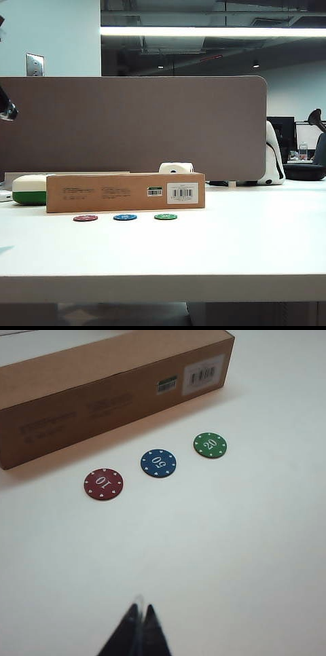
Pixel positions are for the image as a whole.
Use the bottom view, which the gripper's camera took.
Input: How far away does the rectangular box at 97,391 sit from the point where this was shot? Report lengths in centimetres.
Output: 31.1 centimetres
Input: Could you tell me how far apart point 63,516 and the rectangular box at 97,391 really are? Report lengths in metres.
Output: 0.128 metres
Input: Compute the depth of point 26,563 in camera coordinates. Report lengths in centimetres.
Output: 26.1 centimetres
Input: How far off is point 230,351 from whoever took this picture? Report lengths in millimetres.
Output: 379 millimetres
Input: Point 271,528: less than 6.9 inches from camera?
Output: nope
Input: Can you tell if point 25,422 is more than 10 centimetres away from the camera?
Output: yep
